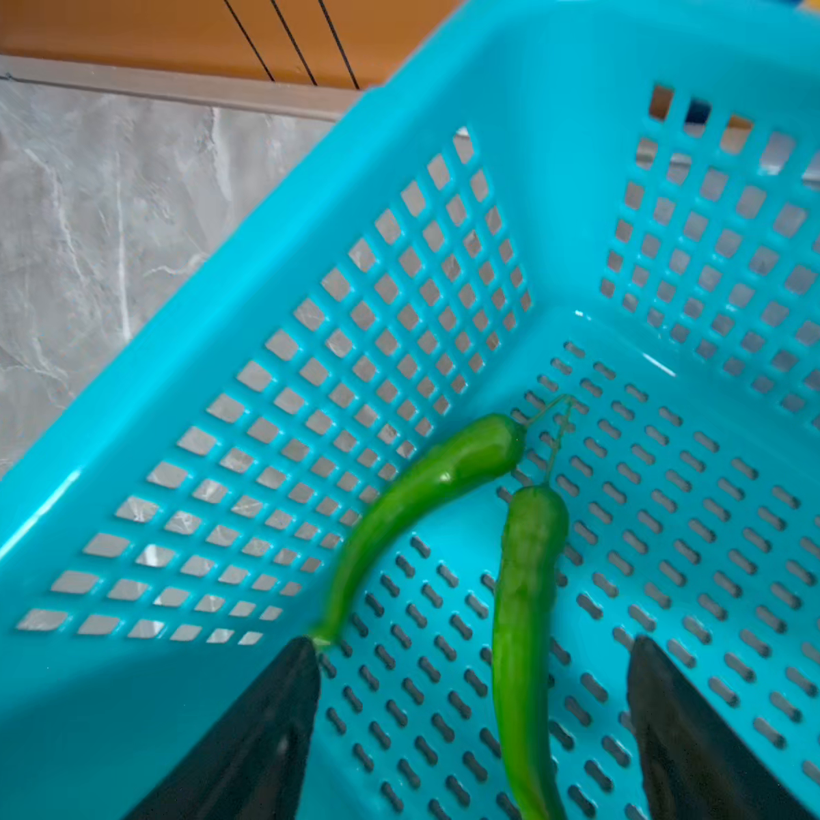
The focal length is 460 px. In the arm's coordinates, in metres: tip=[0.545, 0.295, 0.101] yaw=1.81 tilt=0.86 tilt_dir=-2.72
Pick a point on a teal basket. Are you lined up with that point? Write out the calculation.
Teal basket: at (758, 226)
Going straight down, the gripper lands at: (503, 644)
Offset right in the picture ≈ 0.076 m
Offset up in the picture ≈ 0.101 m
Picture right, in the arm's axes = (cos(yaw), sin(yaw)) = (cos(1.81), sin(1.81)) = (-0.237, 0.972)
Picture up, in the arm's axes = (-sin(yaw), cos(yaw)) = (-0.972, -0.237)
Move = offset right * picture right + offset up * picture up = 0.076 * (-0.237, 0.972) + 0.101 * (-0.972, -0.237) = (-0.116, 0.050) m
Target = tip + move = (0.545, 0.295) + (-0.116, 0.050) = (0.429, 0.345) m
Distance to move = sqrt((-0.116)^2 + 0.050^2) = 0.126 m
Lined up (within 0.02 m)? 0.126 >= 0.02, so no
